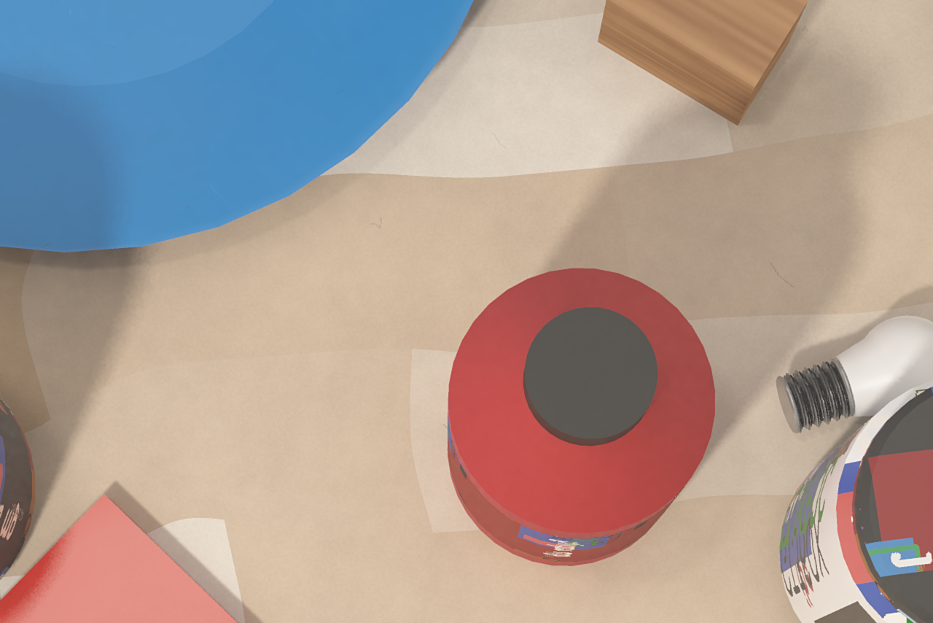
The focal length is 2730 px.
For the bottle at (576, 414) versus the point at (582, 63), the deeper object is the point at (582, 63).
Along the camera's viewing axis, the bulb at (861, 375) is 0.73 m out.
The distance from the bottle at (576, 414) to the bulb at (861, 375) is 0.15 m.
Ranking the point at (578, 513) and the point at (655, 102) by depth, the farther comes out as the point at (655, 102).
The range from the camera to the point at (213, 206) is 0.74 m.
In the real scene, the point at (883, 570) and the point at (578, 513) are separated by 0.08 m, point to point.
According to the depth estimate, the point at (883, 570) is 0.61 m from the camera.
